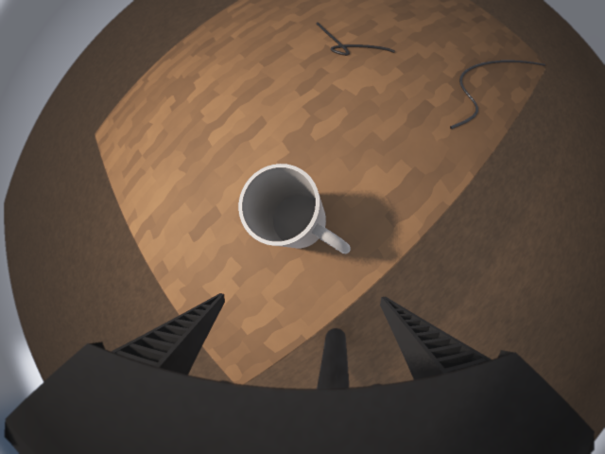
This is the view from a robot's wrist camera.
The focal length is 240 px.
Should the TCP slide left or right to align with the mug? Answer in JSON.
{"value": "left"}
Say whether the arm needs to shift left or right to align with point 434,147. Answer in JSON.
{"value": "right"}
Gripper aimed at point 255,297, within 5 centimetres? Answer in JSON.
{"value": false}
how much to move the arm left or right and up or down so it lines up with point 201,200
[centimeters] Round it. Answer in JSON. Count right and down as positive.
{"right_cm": -15, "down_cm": -4}
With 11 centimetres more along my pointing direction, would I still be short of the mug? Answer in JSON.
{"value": true}
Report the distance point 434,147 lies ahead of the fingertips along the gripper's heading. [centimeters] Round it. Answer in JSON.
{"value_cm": 18}
